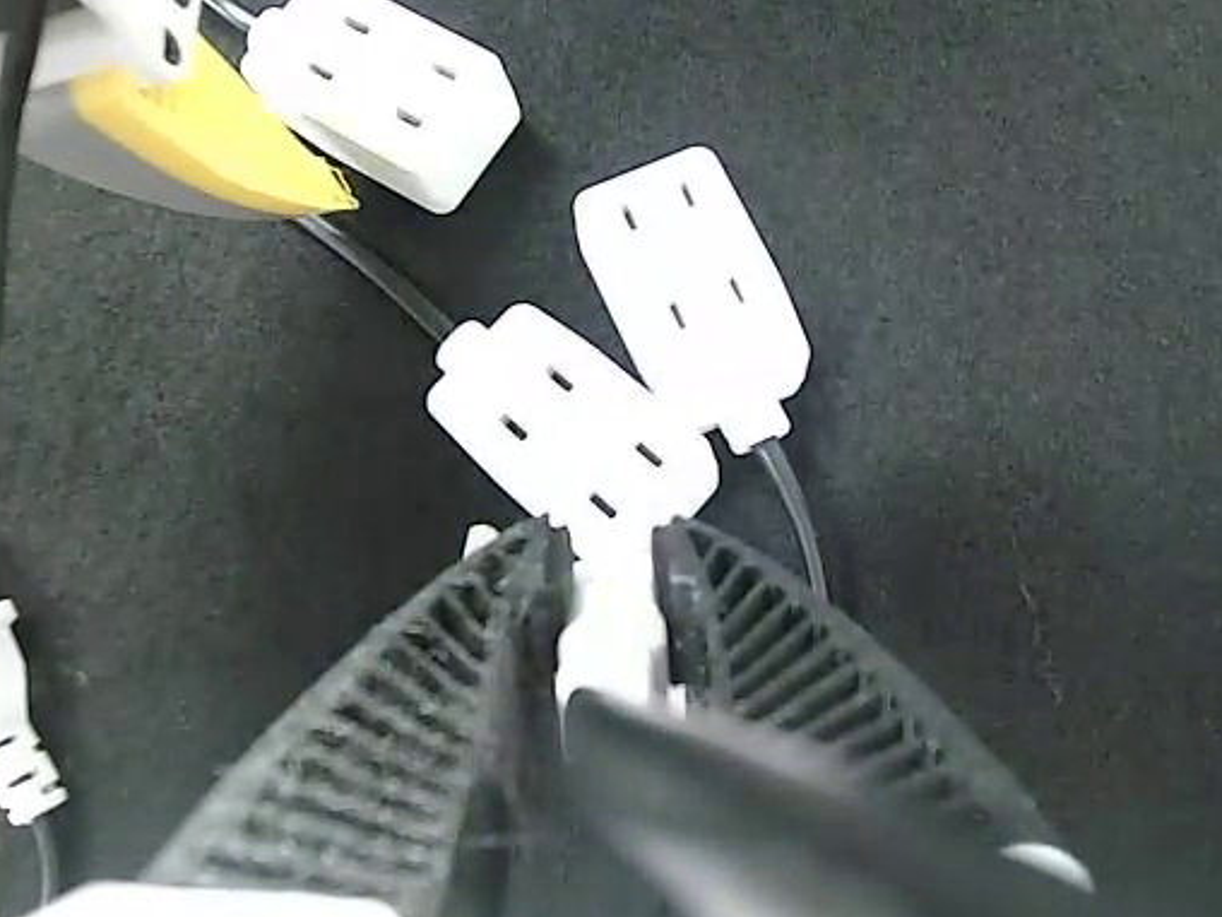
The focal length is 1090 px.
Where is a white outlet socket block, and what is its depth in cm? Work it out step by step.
Pixel: (585, 446)
Endpoints: (512, 495), (620, 369)
Size in the image = sqrt((620 - 512)^2 + (495 - 369)^2) = 166 px
Physical size: about 2.9 cm
Distance = focal length * physical size / size in the image = 1090 * 2.9 / 166 = 19.0 cm
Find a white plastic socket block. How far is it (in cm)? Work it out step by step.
Pixel: (402, 97)
Endpoints: (258, 19), (496, 150)
Size in the image = sqrt((496 - 258)^2 + (150 - 19)^2) = 272 px
Physical size: about 5.5 cm
Distance = focal length * physical size / size in the image = 1090 * 5.5 / 272 = 22.0 cm
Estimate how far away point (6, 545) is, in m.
0.21
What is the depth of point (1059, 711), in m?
0.19
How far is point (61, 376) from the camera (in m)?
0.21
